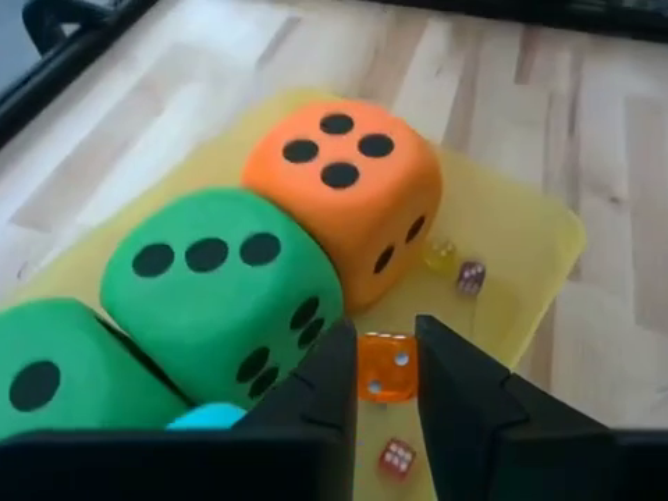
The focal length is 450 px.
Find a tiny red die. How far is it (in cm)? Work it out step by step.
Pixel: (400, 454)
Opposite edges: (389, 473), (405, 442)
Size in the image = sqrt((405 - 389)^2 + (473 - 442)^2) = 35 px
Actual size ≈ 1.5 cm
Distance = focal length * actual size / size in the image = 450 * 1.5 / 35 = 19.3 cm
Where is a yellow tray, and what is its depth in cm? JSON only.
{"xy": [498, 241], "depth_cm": 27.0}
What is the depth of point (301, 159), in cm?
20.8
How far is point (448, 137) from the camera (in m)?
0.33
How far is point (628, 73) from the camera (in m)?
0.37
